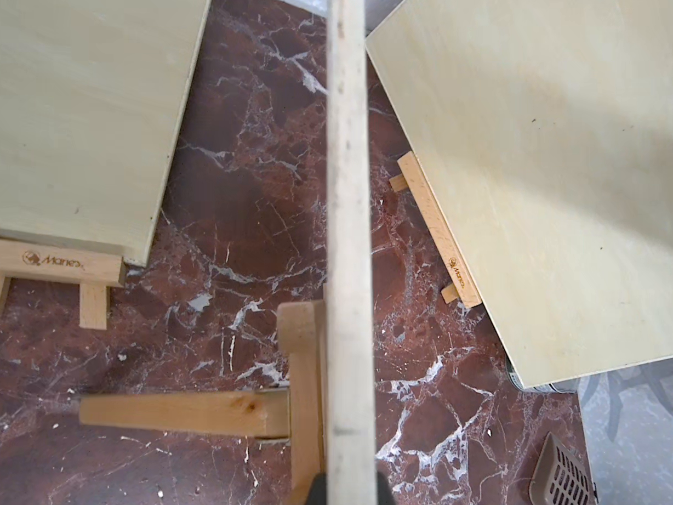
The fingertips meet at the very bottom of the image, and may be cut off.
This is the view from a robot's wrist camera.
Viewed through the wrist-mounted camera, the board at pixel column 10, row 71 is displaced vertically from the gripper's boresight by 97 millimeters up.
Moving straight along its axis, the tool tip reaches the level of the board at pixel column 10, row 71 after 268 millimeters.
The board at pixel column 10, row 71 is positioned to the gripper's left.
